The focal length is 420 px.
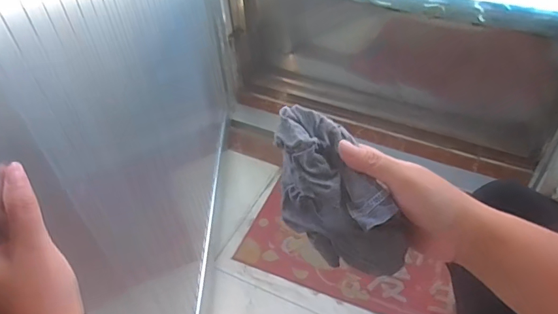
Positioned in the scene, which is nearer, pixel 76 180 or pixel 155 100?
pixel 76 180

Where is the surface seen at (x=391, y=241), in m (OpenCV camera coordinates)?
(0.094, 0.071, 0.355)

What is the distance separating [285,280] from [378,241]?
655 mm

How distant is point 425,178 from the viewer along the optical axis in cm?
33.3

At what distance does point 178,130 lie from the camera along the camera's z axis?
793 millimetres

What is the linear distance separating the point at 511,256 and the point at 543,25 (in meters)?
0.757

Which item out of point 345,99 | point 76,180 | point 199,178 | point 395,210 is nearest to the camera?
point 395,210

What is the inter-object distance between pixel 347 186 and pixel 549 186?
0.815 metres

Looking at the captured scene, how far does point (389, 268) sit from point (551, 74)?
969 mm

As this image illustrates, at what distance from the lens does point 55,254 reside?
30.2cm

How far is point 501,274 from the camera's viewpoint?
1.084 ft

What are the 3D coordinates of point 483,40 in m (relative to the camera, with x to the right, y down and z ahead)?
(0.610, -0.345, 1.262)

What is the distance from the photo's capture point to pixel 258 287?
3.106ft

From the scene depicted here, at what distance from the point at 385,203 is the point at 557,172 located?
2.581 ft

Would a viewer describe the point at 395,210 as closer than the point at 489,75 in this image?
Yes

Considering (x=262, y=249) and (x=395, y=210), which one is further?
(x=262, y=249)

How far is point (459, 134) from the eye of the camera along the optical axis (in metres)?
1.247

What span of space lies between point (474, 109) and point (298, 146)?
1.060 m

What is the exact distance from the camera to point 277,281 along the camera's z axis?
0.960 meters

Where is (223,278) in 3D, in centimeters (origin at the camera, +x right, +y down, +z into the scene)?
(-12.5, 27.4, 96.0)

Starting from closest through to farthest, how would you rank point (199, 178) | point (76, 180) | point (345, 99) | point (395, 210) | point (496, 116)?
1. point (395, 210)
2. point (76, 180)
3. point (199, 178)
4. point (496, 116)
5. point (345, 99)

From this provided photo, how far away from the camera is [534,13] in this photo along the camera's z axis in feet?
2.883

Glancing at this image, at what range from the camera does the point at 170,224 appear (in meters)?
0.704
